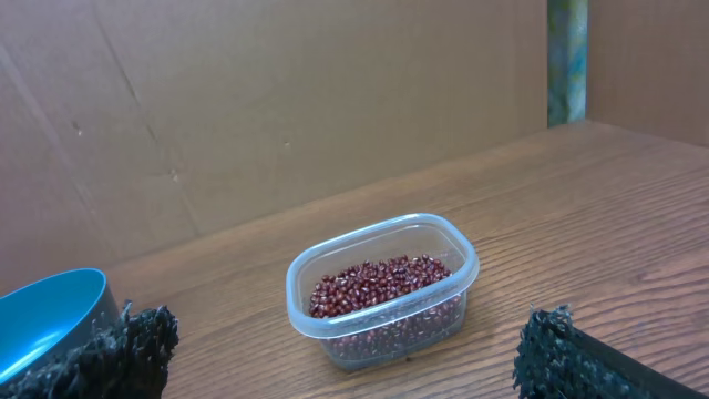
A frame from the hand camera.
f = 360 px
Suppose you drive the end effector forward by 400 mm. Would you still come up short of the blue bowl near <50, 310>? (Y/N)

N

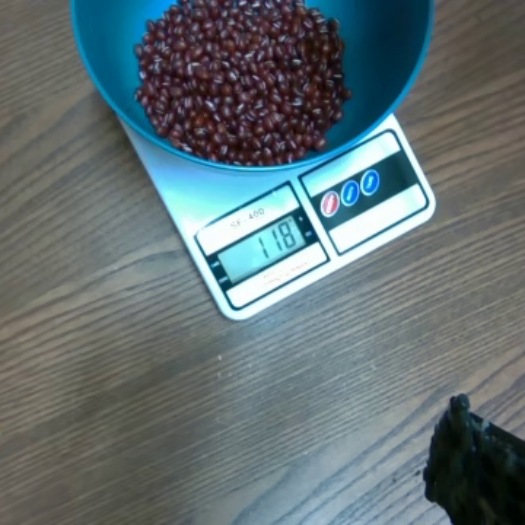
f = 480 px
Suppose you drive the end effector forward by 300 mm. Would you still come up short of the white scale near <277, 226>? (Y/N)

N

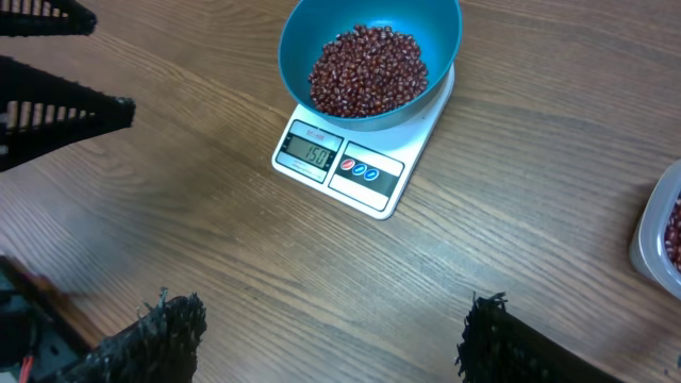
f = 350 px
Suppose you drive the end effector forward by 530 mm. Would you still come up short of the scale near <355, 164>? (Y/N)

N

